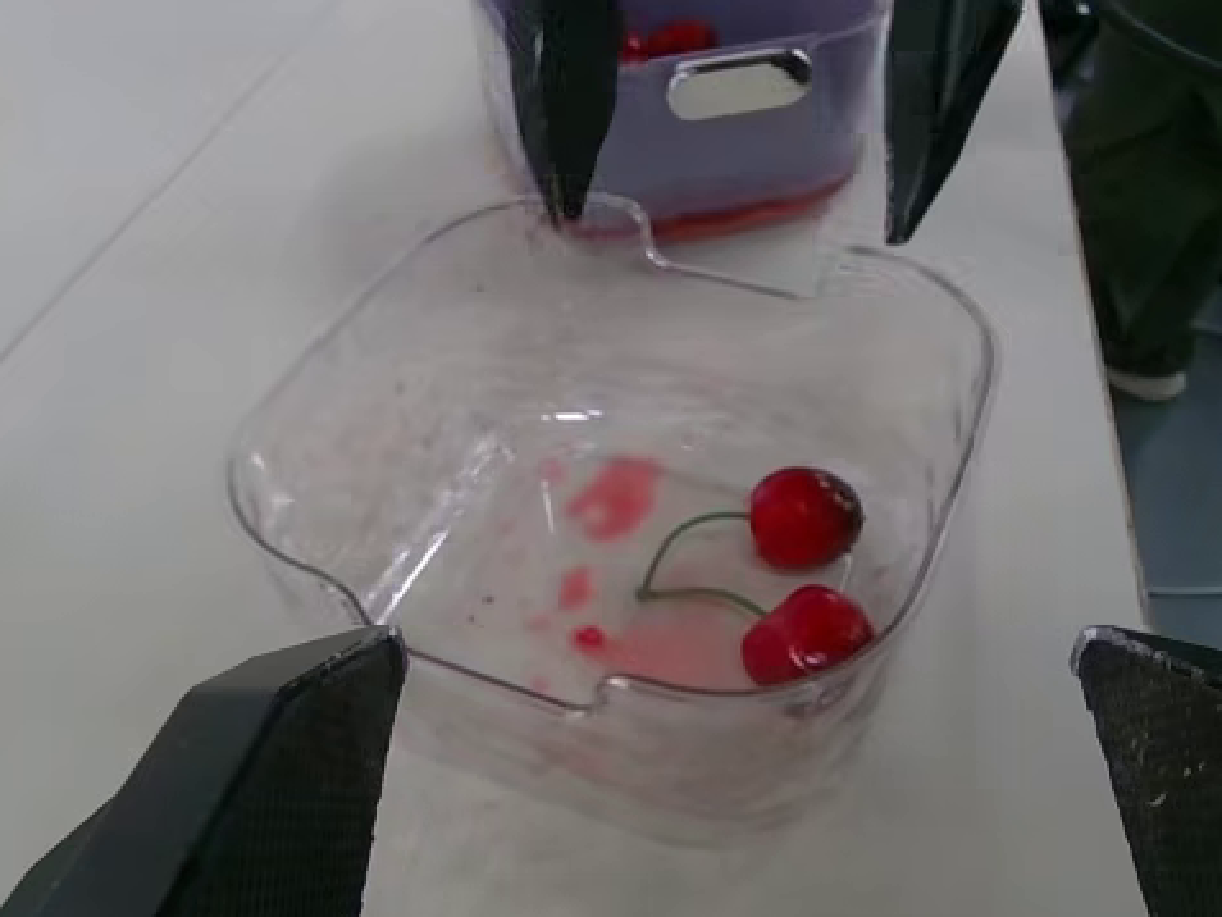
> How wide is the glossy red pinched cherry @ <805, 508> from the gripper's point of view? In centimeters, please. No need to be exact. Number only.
3
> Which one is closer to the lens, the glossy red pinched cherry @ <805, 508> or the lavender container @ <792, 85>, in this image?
glossy red pinched cherry
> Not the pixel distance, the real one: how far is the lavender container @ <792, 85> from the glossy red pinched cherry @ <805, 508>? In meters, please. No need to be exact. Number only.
0.19
